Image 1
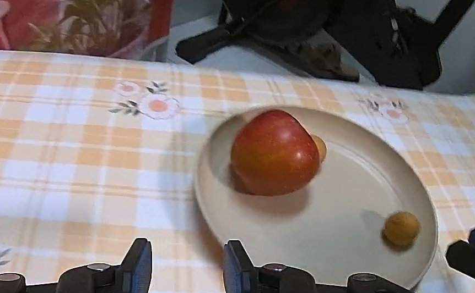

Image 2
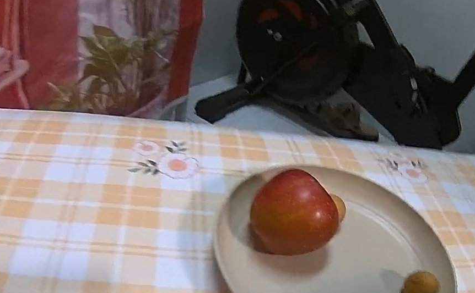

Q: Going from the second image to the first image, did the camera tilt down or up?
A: down
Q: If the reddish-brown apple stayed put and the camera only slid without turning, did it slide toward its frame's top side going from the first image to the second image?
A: yes
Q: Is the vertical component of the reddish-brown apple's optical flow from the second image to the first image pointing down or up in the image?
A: up
